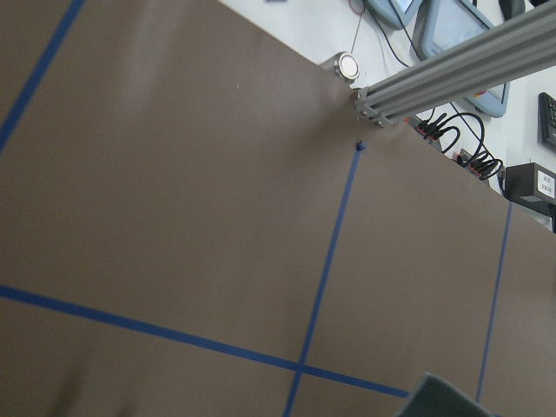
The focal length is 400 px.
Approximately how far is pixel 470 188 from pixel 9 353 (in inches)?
28.58

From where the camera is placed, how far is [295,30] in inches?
27.12

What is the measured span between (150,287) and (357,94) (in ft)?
1.302

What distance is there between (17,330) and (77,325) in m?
0.049

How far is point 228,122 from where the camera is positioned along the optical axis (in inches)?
19.35

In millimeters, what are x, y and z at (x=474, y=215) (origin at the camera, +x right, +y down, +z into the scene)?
(361, 9, 743)

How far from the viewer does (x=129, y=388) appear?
0.407 meters

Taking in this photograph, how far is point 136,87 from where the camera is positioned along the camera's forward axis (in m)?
0.437

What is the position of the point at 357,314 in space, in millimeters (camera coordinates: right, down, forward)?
(112, 148, 574)

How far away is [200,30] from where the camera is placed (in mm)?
483

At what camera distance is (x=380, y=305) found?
1.967 ft

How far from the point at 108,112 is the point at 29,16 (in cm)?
11.2

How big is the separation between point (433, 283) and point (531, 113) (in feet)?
2.332

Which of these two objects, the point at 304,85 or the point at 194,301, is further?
the point at 304,85

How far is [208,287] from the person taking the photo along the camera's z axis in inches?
18.13

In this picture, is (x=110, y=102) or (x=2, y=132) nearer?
(x=2, y=132)

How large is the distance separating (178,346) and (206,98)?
0.930 feet

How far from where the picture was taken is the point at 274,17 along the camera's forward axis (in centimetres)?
66.7

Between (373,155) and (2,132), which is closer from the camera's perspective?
(2,132)

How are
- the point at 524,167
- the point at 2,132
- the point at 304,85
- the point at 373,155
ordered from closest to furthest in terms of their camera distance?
the point at 2,132 → the point at 304,85 → the point at 373,155 → the point at 524,167

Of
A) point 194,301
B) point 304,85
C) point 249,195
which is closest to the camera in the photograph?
point 194,301

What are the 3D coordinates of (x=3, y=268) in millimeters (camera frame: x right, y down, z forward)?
(-246, 52, 360)

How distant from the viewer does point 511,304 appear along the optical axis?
0.783 meters
